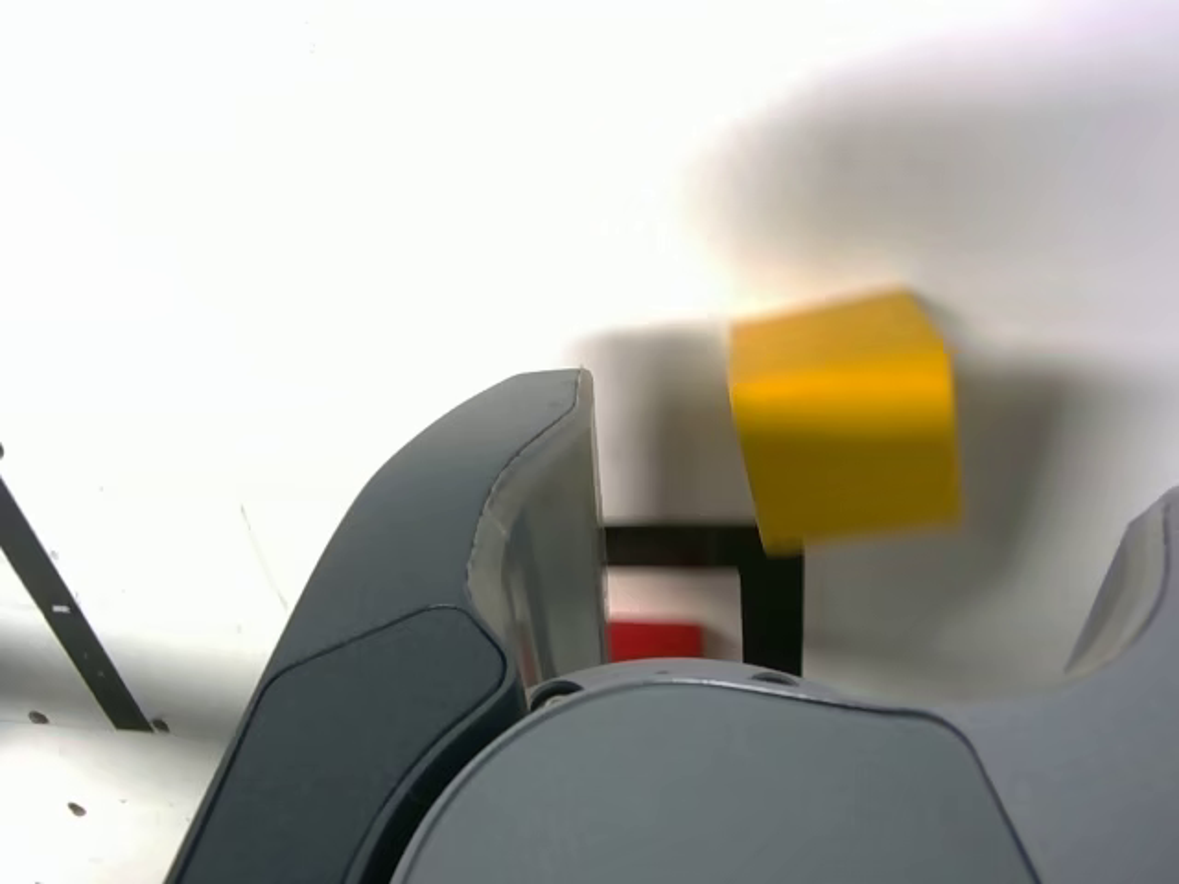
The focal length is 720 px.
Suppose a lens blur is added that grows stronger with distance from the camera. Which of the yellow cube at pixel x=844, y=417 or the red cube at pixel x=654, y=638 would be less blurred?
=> the yellow cube
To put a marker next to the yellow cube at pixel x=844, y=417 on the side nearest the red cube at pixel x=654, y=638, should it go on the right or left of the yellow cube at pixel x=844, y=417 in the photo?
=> left
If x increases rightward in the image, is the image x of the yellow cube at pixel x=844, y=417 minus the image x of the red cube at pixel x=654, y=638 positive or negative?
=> positive
